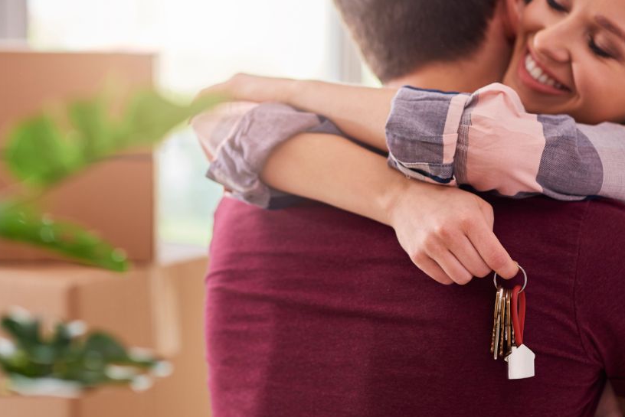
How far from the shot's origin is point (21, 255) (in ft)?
4.91

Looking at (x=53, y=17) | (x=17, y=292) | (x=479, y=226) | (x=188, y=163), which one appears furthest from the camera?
(x=188, y=163)

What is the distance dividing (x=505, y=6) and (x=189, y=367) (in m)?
0.87

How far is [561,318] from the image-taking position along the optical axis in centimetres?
79

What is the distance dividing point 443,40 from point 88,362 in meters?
0.68

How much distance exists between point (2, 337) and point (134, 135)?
42.2 inches

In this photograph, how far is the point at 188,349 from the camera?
5.29ft

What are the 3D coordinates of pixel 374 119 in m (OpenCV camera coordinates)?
(0.06, -0.08, 0.88)

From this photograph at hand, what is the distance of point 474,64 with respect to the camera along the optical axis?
1039 millimetres

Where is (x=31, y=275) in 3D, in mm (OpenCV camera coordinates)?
(-425, 101, 1416)

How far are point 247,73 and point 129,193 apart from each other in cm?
56

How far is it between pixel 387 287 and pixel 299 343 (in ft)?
0.35

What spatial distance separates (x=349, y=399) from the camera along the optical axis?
33.3 inches

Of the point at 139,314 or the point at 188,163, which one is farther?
the point at 188,163

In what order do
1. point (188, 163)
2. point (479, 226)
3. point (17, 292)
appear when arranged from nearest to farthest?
point (479, 226) → point (17, 292) → point (188, 163)

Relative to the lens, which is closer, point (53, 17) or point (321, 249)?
point (321, 249)

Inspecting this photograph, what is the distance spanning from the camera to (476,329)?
2.65 feet

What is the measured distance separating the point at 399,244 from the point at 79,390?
1.55ft

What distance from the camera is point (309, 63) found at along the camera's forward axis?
280 cm

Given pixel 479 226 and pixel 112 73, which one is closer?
pixel 479 226

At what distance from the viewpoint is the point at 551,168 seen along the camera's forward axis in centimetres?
77

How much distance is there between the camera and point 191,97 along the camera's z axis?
0.39 m

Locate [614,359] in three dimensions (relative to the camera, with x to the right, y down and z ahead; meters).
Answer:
(0.26, 0.13, 0.82)
